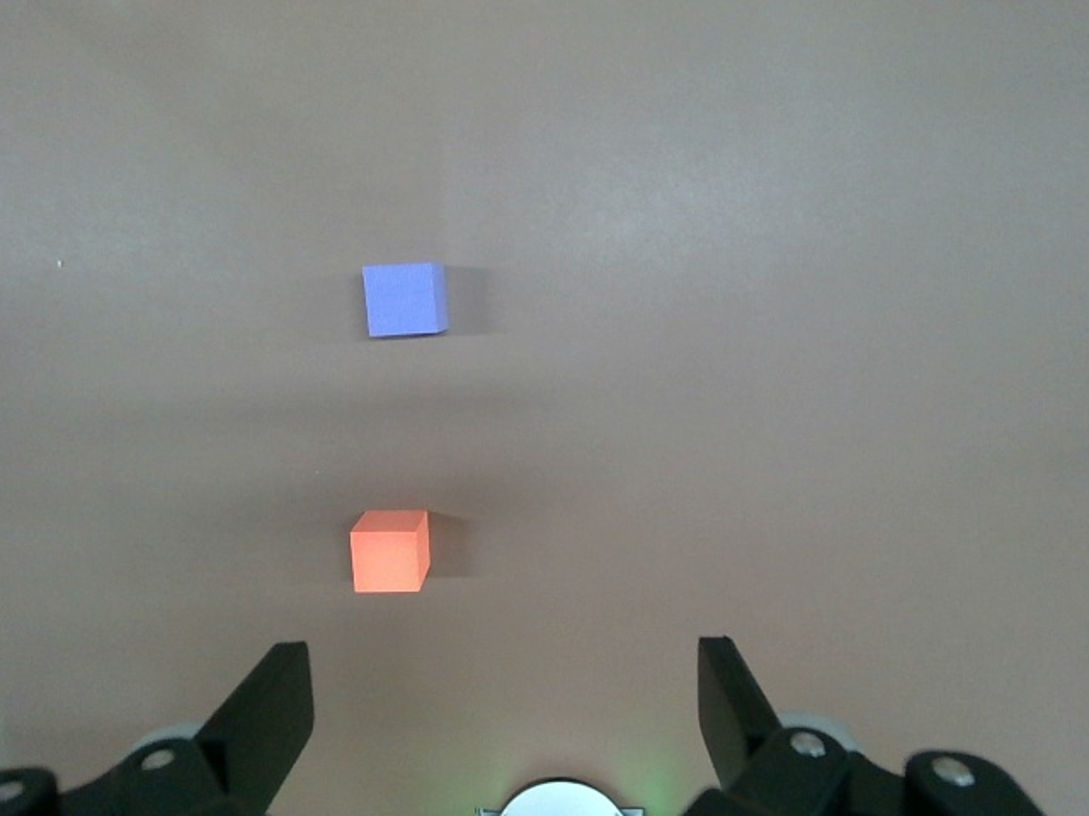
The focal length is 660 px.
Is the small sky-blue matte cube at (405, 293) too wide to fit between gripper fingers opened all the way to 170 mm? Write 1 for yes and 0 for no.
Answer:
0
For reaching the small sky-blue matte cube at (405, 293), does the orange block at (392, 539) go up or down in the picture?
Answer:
up
